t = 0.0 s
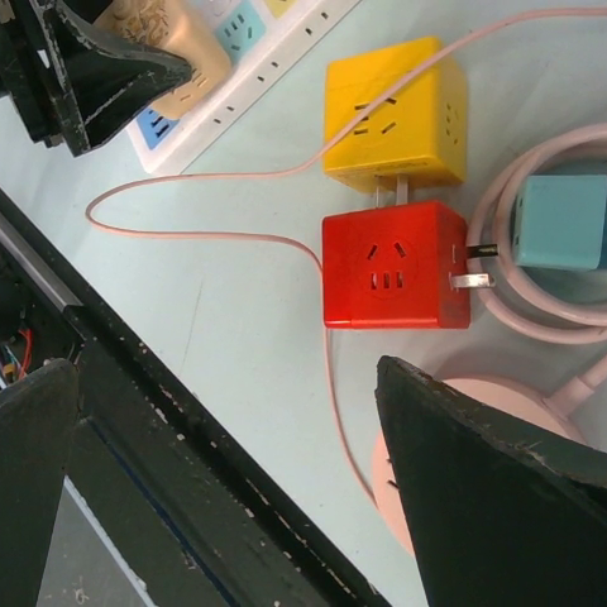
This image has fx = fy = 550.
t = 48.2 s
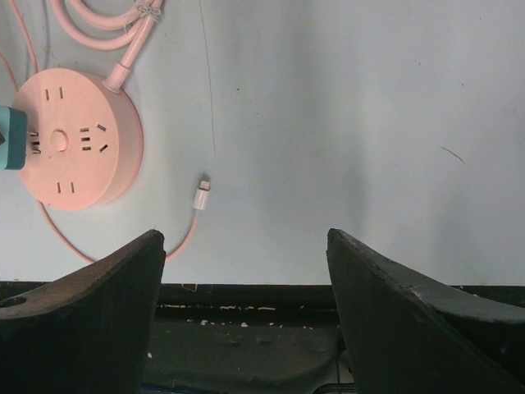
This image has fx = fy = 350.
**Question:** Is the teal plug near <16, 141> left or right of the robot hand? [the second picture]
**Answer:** left

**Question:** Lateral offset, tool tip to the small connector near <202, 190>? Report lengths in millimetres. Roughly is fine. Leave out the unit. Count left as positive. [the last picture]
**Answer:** 31

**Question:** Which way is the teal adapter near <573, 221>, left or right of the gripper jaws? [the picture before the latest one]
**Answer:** right

